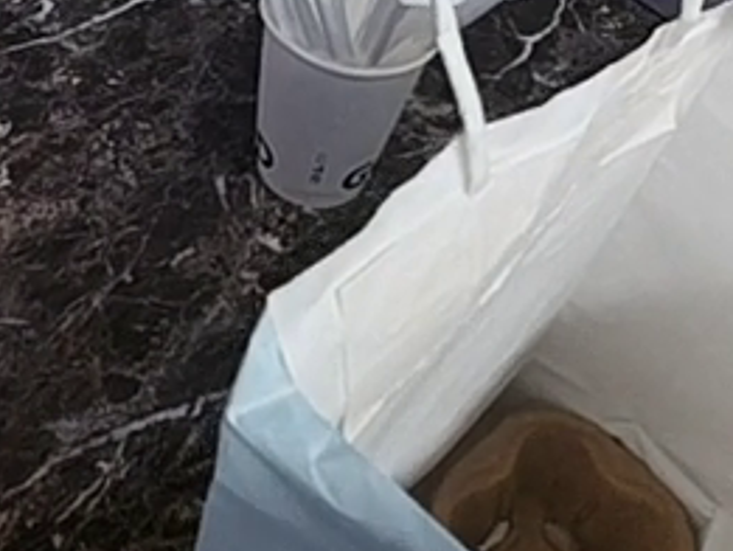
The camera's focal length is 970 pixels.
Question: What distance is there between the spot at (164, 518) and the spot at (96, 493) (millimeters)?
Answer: 31 mm

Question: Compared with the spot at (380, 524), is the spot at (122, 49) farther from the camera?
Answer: yes

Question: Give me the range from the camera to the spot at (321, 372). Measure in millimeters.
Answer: 165 mm

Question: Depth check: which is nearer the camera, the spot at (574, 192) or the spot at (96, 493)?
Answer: the spot at (574, 192)

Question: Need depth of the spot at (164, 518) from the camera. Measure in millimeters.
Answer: 393 mm

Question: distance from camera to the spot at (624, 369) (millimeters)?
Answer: 380 mm

